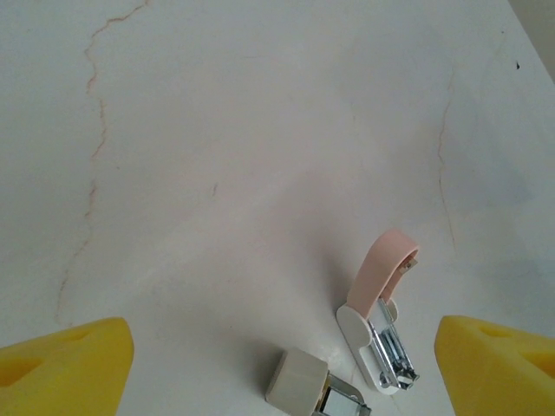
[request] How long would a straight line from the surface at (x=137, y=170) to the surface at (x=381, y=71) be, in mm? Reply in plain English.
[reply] The surface at (x=137, y=170) and the surface at (x=381, y=71) sit about 209 mm from each other.
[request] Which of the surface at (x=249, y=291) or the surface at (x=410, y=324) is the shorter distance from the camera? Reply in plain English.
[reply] Comparing how far the surface at (x=249, y=291) and the surface at (x=410, y=324) are from the camera, the nearer is the surface at (x=249, y=291).
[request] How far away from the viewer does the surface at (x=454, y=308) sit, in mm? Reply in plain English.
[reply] The surface at (x=454, y=308) appears at a camera distance of 260 mm.
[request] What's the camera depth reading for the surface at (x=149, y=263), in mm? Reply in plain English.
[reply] The camera sees the surface at (x=149, y=263) at a depth of 167 mm.
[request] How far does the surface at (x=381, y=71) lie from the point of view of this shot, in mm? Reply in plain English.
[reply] The camera sees the surface at (x=381, y=71) at a depth of 278 mm.
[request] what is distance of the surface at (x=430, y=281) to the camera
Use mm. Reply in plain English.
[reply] The picture puts the surface at (x=430, y=281) at a depth of 254 mm.
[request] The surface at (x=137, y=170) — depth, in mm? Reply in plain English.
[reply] The camera is separated from the surface at (x=137, y=170) by 174 mm.
